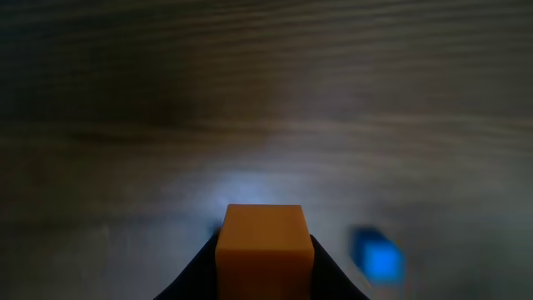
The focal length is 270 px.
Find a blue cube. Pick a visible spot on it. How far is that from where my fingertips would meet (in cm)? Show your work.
Where the fingertips would meet: pixel (261, 250), depth ≈ 9.6 cm
Blue cube: pixel (379, 258), depth ≈ 21.3 cm
Forward = object depth - fingertip depth = 21.3 - 9.6 = 11.7 cm
Right of the fingertips ≈ 9.4 cm
Down from the fingertips ≈ 5.0 cm
Straight-line distance = sqrt(forward^2 + right^2 + down^2) = sqrt(11.7^2 + 9.4^2 + 5.0^2) = 15.8 cm
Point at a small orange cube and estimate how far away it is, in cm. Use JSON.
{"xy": [266, 242], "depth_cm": 7.1}
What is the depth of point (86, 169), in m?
0.205
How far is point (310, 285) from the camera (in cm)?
6.8
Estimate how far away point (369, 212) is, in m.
0.238
